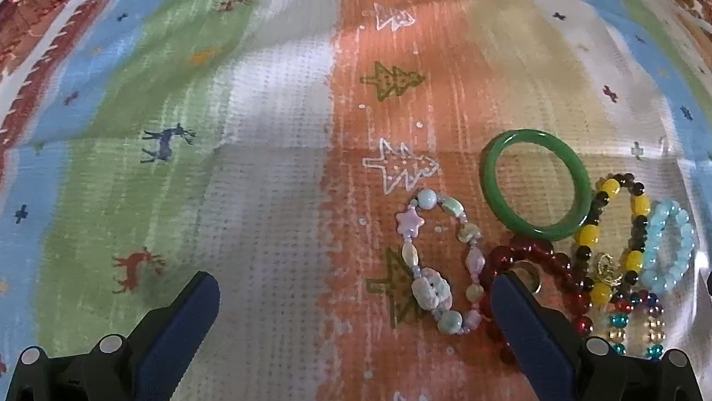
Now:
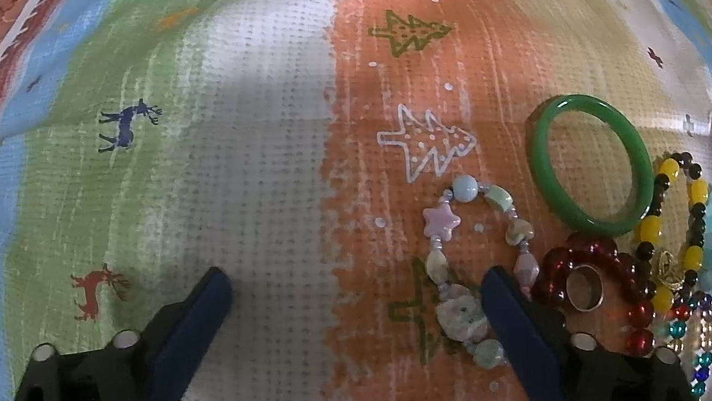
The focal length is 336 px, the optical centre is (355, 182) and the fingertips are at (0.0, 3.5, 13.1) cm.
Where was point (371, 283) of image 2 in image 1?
[354, 263]
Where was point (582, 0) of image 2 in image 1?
[543, 46]
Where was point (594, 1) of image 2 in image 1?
[555, 46]
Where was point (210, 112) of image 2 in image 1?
[235, 138]
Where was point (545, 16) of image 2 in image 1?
[506, 63]
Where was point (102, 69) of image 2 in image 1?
[141, 94]
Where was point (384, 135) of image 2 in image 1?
[368, 160]
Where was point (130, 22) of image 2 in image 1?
[163, 55]
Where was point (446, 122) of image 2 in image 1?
[416, 152]
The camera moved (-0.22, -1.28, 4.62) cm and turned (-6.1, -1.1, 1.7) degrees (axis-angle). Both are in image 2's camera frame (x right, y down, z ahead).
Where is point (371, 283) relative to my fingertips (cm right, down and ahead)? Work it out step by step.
Same point in image 1: (354, 263)
Lens distortion: small
With the camera's turn undone = (354, 263) rotated by (6.1, 1.1, -1.7) degrees = (362, 226)
Shift in y = 226 - 283 = -57 px
Pixels from centre = 226 - 182 = 44 px
Depth = (focal length * move down - pixels from centre * move ahead) / shift = (336 * (-1.28) - 44 * 4.62) / (-57) = (-430.08 - 203.28) / (-57) = -633.36 / (-57) = 11.1 cm
Right of the camera ≈ 0.6 cm
Down from the camera ≈ 3.5 cm
From the fingertips = (right, down, depth) - fingertips = (0.6, 3.5, 11.1) - (0.0, 3.5, 13.1) = (0.6, 0.0, -2.0) cm
Between the fingers? yes
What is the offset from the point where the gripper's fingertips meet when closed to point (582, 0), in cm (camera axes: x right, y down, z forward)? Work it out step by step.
Same point in image 1: (543, 46)
Lens distortion: too large to triangulate
Estimated depth ≈ 18.3 cm
Right of the camera ≈ 17.2 cm
Down from the camera ≈ -13.7 cm
From the fingertips = (right, down, depth) - fingertips = (17.2, -13.7, 18.3) - (0.0, 3.5, 13.1) = (17.2, -17.2, 5.2) cm
Between the fingers? no
